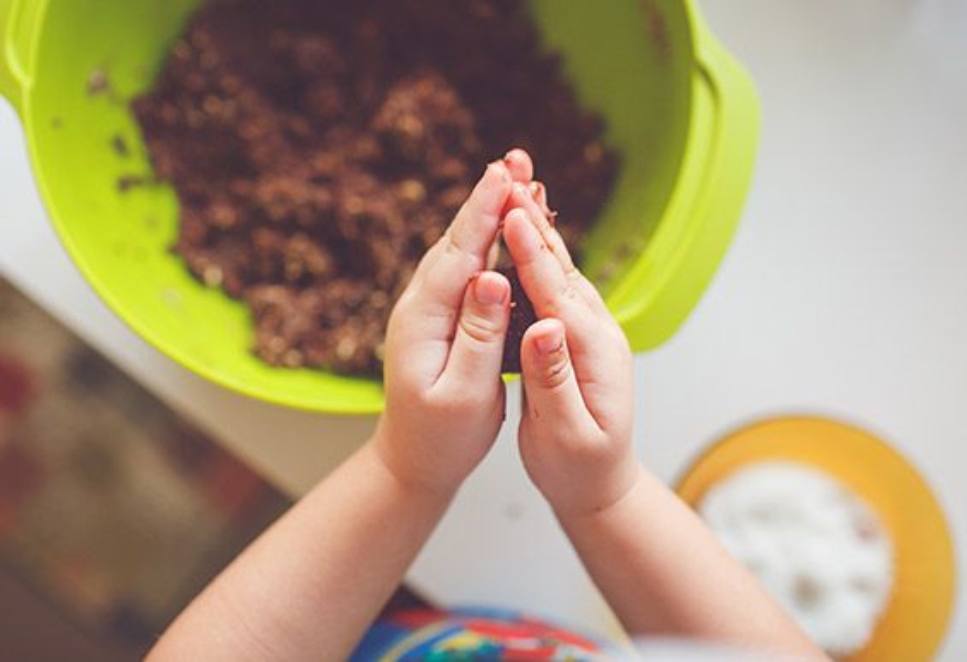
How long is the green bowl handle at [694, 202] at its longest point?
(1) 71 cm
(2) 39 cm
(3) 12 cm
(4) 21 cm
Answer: (3)
